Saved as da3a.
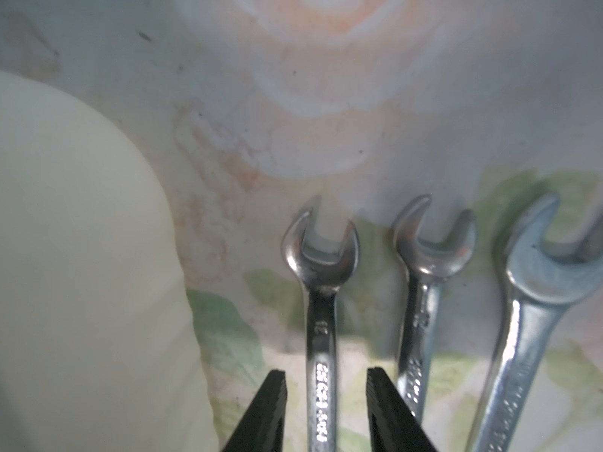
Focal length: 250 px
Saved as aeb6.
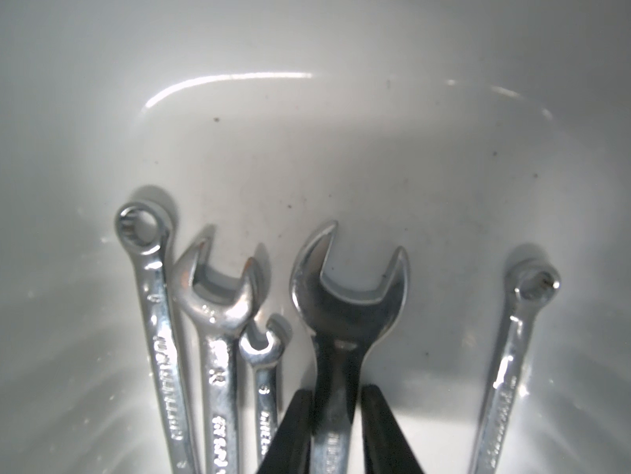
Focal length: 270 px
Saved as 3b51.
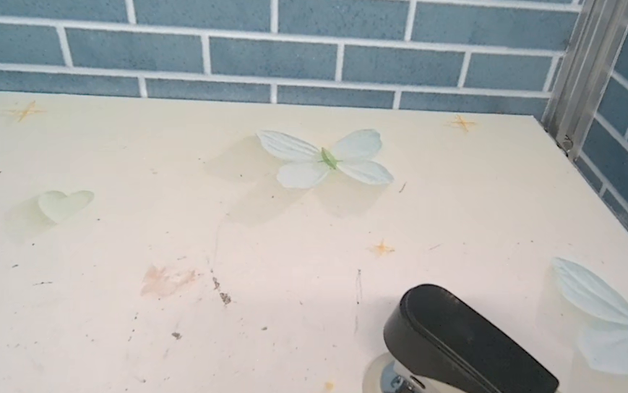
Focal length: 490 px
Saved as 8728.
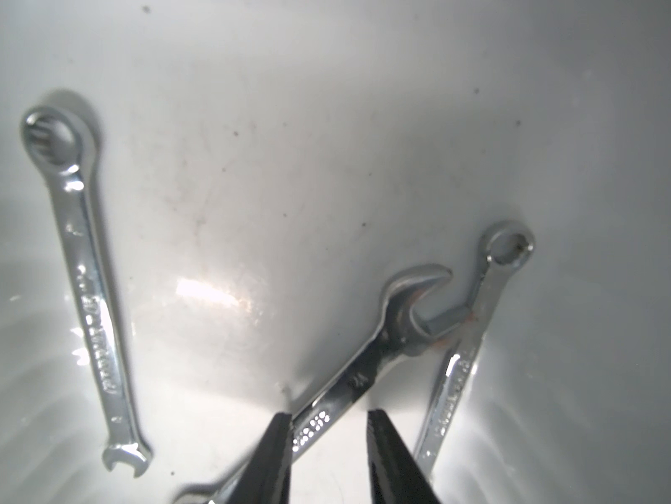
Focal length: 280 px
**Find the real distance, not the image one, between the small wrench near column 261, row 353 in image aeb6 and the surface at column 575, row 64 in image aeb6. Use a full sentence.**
The actual distance between the small wrench near column 261, row 353 in image aeb6 and the surface at column 575, row 64 in image aeb6 is close to 11.8 cm.

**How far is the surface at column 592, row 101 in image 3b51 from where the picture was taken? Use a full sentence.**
In camera coordinates, the surface at column 592, row 101 in image 3b51 has a depth of 46.4 cm.

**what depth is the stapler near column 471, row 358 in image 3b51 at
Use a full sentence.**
Relative to the camera, the stapler near column 471, row 358 in image 3b51 sits at a depth of 17.7 cm.

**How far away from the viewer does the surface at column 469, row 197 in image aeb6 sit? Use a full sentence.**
The depth of the surface at column 469, row 197 in image aeb6 is 7.5 cm.

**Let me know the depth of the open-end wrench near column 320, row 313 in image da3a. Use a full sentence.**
By my estimate, the open-end wrench near column 320, row 313 in image da3a is 9.6 cm from the camera.

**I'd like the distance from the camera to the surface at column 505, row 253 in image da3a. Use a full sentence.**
The surface at column 505, row 253 in image da3a sits 8.1 cm from the camera.

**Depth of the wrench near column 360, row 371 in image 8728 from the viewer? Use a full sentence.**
The depth of the wrench near column 360, row 371 in image 8728 is 9.5 cm.

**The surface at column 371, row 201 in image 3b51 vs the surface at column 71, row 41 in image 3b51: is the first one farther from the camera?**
no

